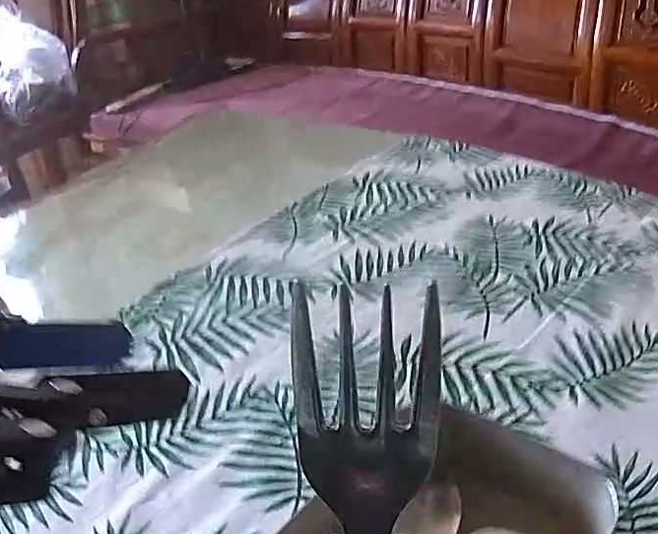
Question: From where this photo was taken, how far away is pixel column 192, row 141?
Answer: I'd estimate 88 cm.

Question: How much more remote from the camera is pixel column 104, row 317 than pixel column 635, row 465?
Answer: Depth difference is 21 cm.

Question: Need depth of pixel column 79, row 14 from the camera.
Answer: I'd estimate 170 cm.

